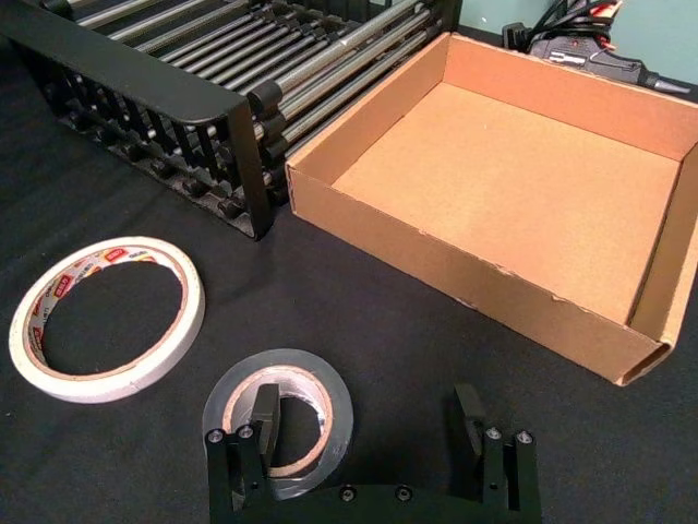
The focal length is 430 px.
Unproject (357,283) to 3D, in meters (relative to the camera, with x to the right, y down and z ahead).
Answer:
(0.003, 0.008, 0.237)

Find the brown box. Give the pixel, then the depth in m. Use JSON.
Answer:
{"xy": [458, 272], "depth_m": 0.214}

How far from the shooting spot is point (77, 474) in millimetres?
177

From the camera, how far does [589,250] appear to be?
25.0 centimetres

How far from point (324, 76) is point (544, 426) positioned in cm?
21.7

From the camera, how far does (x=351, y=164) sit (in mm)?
295

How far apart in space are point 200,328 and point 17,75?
343 mm

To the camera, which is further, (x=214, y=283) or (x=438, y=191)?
(x=438, y=191)

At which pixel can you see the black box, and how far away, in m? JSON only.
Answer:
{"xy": [132, 66], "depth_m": 0.211}

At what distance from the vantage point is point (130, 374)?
19.3cm

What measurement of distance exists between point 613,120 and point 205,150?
282mm

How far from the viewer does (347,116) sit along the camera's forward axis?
0.265m

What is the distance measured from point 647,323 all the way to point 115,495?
0.243 meters

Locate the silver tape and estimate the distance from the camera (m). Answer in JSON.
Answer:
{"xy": [327, 382], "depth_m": 0.187}

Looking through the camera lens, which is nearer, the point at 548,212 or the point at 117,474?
the point at 117,474

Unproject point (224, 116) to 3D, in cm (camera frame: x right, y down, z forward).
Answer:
(-5.6, -6.6, 18.7)

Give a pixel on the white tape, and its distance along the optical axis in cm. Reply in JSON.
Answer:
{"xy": [106, 316], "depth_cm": 22.5}

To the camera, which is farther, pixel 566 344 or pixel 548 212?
pixel 548 212

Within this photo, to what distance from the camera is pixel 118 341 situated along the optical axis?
216mm

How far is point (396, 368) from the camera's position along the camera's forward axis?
0.206 meters

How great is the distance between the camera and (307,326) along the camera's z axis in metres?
0.220
